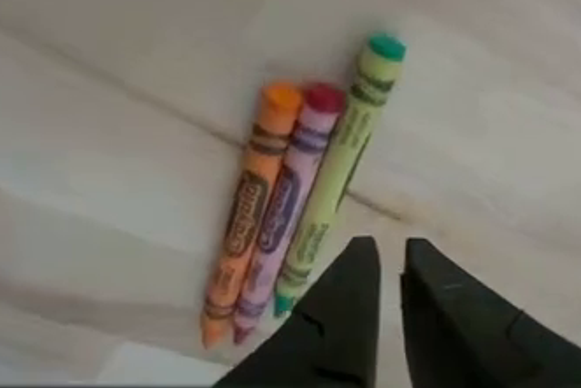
> To wedge a folded napkin into the gap between the orange crayon at x=281, y=97 and the green crayon at x=381, y=55, which side of the green crayon at x=381, y=55 should it go against, from the camera's view: right or left?
left
> Reading the scene right to left like a line of text, which comes first, the green crayon at x=381, y=55 or the orange crayon at x=281, y=97?
the green crayon
